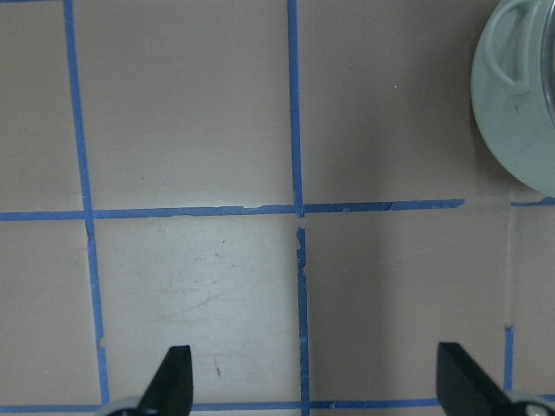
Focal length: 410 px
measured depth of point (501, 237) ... 394 millimeters
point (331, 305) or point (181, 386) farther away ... point (331, 305)
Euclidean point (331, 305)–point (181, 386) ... 308 millimeters
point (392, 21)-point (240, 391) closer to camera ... point (392, 21)
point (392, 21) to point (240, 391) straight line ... 397 millimeters
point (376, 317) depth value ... 412 millimeters
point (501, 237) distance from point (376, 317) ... 145 millimeters
